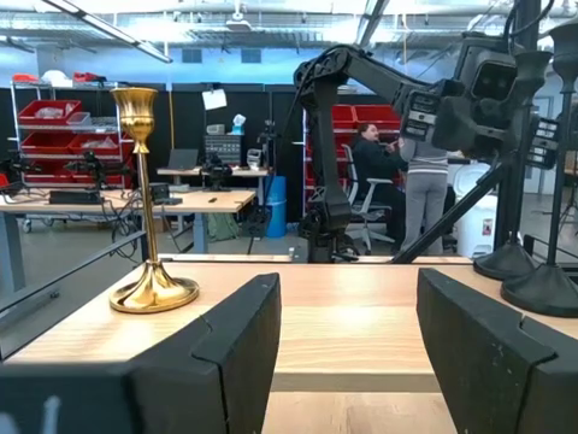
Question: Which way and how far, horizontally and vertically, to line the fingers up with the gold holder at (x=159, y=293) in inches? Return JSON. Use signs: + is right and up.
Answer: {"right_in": -5.1, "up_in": -3.9}

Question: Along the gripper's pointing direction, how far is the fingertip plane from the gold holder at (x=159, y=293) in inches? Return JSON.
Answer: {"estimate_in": 6.4}

